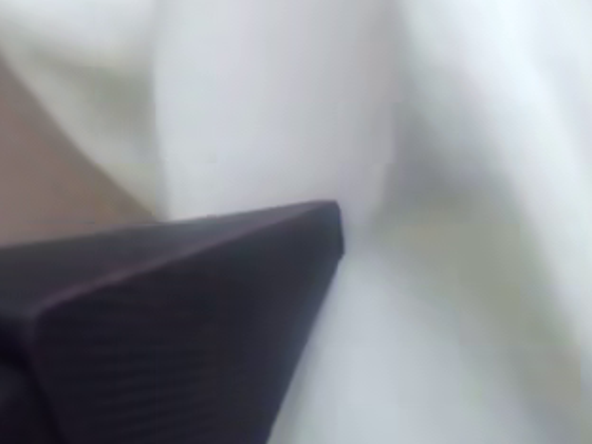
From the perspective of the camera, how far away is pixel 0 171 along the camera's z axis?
0.275 meters

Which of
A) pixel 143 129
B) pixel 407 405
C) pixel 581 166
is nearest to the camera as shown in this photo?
pixel 581 166

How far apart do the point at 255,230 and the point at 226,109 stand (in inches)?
1.45

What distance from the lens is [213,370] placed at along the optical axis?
8.6cm

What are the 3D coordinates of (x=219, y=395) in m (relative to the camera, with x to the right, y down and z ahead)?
(-0.012, 0.024, 0.088)

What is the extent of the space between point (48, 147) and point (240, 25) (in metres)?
0.159

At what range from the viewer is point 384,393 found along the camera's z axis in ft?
0.454

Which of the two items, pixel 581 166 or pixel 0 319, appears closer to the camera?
pixel 0 319

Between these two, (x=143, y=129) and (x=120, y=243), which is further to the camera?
(x=143, y=129)

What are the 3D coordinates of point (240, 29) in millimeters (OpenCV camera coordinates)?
(-11, -34, 116)

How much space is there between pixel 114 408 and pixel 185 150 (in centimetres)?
6.7

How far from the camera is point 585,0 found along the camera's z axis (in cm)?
9.8

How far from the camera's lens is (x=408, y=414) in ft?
0.457

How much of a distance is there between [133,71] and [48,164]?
0.376 feet

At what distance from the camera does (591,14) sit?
0.323 feet

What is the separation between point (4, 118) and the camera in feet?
0.855

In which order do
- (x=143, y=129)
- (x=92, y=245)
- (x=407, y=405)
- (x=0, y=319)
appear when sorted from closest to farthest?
(x=0, y=319), (x=92, y=245), (x=407, y=405), (x=143, y=129)

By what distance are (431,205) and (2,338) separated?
3.32 inches

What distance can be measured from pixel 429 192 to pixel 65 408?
79 millimetres

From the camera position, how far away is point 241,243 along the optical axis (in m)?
0.088

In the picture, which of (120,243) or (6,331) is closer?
(6,331)

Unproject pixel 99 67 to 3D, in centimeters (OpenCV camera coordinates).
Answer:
(-5.1, -3.5, 15.6)

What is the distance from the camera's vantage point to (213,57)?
11.9 cm
